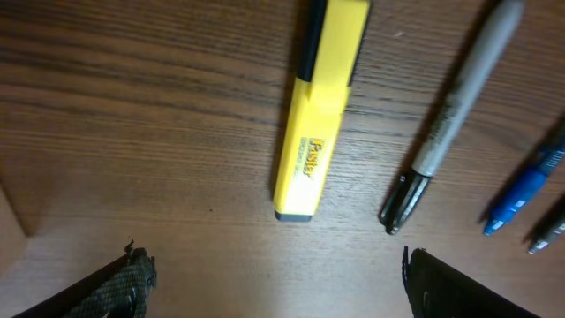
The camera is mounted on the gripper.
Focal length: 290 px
Question: How far must the fingertips go to be at the blue pen at <531, 181>? (in m) Return JSON.
Answer: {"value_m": 0.177}

